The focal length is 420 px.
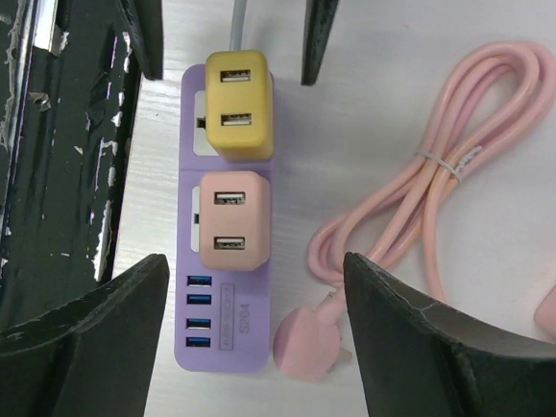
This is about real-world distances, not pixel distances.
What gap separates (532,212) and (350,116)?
11.9 cm

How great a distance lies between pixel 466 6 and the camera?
0.249 metres

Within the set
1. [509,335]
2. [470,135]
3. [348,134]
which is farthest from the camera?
[348,134]

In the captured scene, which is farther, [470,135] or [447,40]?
[447,40]

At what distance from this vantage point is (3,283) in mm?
233

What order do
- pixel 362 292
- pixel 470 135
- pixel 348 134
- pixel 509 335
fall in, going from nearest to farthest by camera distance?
pixel 509 335 < pixel 362 292 < pixel 470 135 < pixel 348 134

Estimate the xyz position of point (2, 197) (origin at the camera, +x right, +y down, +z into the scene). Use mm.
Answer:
(-161, -6, 234)

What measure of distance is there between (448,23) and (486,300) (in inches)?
6.39

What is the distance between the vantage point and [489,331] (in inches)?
3.21

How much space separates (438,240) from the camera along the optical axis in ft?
0.797

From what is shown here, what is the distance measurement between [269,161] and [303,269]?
7.7 cm

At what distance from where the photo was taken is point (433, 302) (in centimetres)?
9.9

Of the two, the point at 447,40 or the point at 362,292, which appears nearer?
the point at 362,292

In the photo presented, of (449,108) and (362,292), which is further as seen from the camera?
(449,108)

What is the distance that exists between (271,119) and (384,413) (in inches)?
4.60

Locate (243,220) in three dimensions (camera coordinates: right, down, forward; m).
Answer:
(-0.014, 0.005, 0.164)

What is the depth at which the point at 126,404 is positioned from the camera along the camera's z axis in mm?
101

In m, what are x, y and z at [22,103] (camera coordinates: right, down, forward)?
(-0.151, -0.062, 0.238)

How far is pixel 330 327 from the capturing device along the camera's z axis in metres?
0.213

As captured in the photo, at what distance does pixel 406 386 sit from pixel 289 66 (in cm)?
20.0

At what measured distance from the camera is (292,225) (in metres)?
0.241

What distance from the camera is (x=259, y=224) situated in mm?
165

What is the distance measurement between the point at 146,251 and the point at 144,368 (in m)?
0.130
